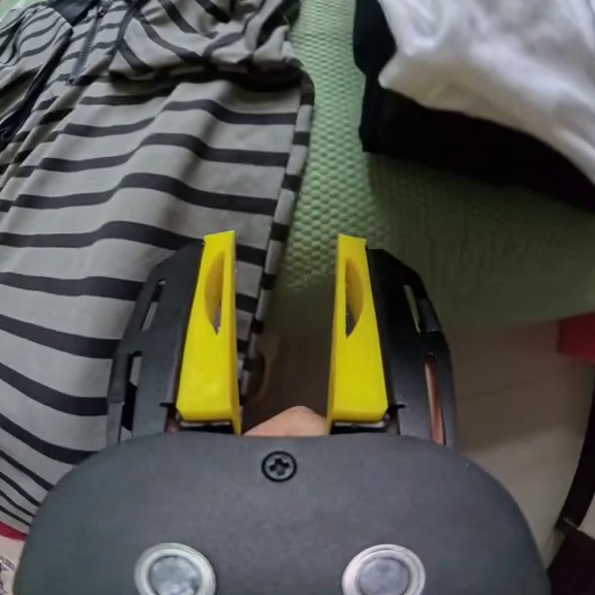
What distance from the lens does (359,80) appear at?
181mm

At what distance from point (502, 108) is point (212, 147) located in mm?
177

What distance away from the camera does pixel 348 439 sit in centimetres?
5.5

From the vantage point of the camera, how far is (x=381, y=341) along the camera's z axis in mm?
79

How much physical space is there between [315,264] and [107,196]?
15.8 cm

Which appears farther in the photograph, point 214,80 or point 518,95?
point 214,80

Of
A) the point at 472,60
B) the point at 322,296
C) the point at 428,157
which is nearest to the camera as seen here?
the point at 472,60

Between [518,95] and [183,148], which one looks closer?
[518,95]

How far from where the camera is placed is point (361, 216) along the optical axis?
0.603 feet

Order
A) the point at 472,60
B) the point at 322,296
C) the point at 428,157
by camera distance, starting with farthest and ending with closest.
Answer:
the point at 322,296 > the point at 428,157 > the point at 472,60

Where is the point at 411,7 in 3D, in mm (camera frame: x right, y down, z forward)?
(40, -94, 60)

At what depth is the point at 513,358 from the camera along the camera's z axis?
0.648 m

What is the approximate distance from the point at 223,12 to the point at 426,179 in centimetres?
23.8

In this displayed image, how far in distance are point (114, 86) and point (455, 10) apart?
27.3cm

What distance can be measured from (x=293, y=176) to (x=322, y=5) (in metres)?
0.187

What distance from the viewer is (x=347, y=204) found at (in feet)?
0.601

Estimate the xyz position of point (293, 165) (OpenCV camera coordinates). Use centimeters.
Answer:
(-0.2, -8.9, 18.1)

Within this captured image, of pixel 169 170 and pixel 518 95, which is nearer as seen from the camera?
pixel 518 95

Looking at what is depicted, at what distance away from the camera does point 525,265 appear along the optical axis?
19.5 cm

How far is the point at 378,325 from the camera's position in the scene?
82 millimetres

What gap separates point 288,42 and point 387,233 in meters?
0.171

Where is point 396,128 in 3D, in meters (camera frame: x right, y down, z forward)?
(0.056, -0.092, 0.137)

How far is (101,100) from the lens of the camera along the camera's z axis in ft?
0.590
